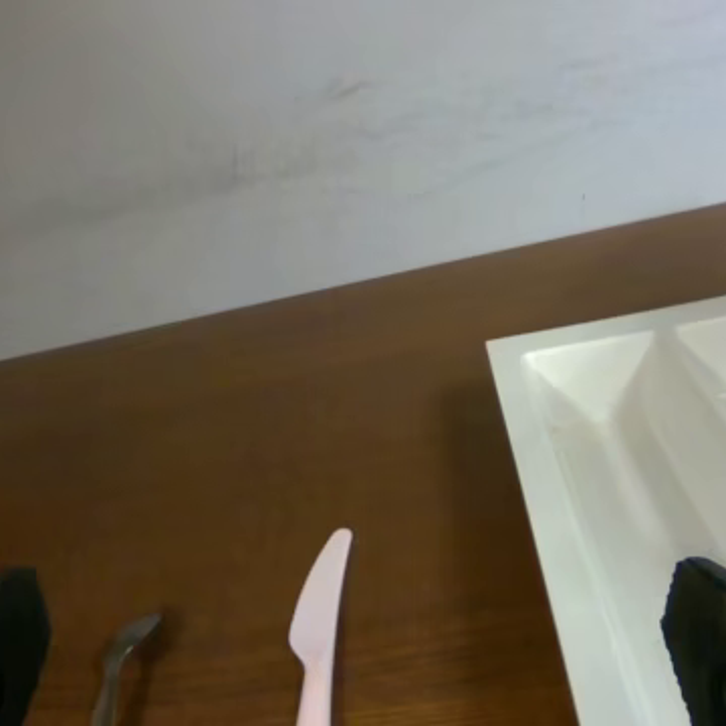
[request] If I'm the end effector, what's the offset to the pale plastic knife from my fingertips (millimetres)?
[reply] Move the gripper 22 mm to the left, 164 mm down and 137 mm forward.
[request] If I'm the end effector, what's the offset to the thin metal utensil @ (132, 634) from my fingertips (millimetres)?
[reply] Move the gripper 109 mm to the left, 179 mm down and 150 mm forward.
